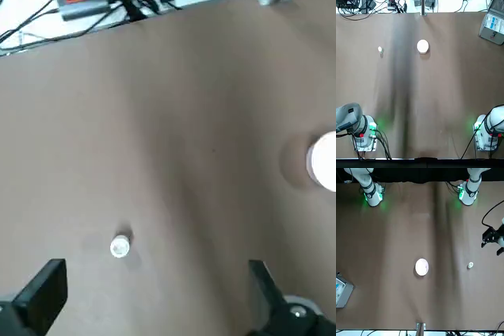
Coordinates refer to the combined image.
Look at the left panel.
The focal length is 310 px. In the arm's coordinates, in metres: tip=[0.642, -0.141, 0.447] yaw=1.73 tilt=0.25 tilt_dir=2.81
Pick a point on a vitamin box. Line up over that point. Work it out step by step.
Vitamin box: pixel (119, 245)
Spot straight below the gripper: (148, 211)
Gap right in the picture ~ -0.052 m
Gap up in the picture ~ -0.059 m
Picture right, in the arm's axes = (cos(yaw), sin(yaw)) = (cos(1.73), sin(1.73)) = (-0.159, 0.987)
Picture up, in the arm's axes = (-sin(yaw), cos(yaw)) = (-0.987, -0.159)
Move = gap right * picture right + gap up * picture up = -0.052 * (-0.159, 0.987) + (-0.059) * (-0.987, -0.159) = (0.067, -0.042) m
Target = tip + move = (0.642, -0.141) + (0.067, -0.042) = (0.709, -0.183) m
Distance to move = sqrt(0.067**2 + (-0.042)**2) = 0.079 m
Lined up to begin with (within 0.02 m)? 0.079 >= 0.02, so no
